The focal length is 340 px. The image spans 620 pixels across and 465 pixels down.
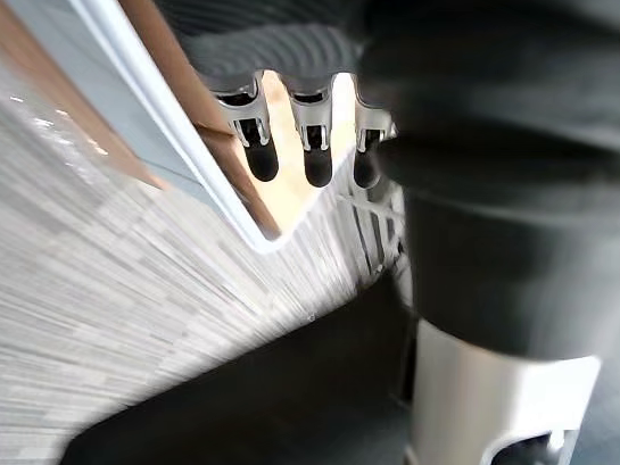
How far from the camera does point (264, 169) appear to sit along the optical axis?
18.3 centimetres

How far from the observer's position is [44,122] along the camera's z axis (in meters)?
0.711

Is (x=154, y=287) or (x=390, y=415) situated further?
(x=154, y=287)

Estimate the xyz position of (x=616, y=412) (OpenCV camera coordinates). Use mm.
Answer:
(89, 52, 91)

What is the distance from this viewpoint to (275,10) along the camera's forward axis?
0.073m

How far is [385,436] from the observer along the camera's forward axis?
3.36 inches

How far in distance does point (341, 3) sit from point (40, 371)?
3.647ft

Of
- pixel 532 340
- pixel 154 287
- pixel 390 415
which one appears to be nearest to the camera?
pixel 532 340

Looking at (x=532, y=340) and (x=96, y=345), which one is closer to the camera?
(x=532, y=340)

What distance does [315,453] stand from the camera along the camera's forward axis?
86 mm

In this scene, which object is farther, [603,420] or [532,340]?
[603,420]

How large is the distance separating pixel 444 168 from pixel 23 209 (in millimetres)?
903

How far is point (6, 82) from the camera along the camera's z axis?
617 millimetres

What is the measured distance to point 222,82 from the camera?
4.38 inches

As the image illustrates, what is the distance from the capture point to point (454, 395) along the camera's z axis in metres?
0.071

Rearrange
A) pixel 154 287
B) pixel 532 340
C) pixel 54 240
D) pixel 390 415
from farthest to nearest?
pixel 154 287 > pixel 54 240 > pixel 390 415 > pixel 532 340

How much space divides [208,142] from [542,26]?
508 mm

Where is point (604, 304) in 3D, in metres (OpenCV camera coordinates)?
(0.054, 0.013, 0.058)

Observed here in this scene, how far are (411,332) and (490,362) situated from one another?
0.020 meters

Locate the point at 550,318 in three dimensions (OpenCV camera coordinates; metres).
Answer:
(0.044, 0.016, 0.059)

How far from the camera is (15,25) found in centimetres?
44.6

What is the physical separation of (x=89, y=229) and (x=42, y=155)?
19.6cm
